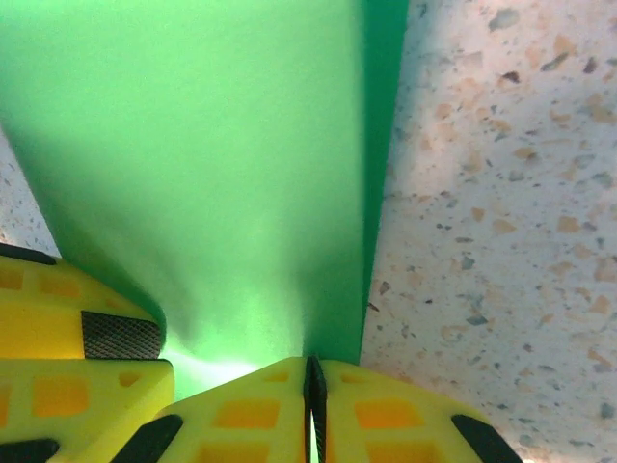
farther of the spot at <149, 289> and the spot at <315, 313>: the spot at <149, 289>
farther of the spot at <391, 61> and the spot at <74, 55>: the spot at <74, 55>
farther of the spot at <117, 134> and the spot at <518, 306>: the spot at <117, 134>
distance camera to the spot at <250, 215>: 85 mm
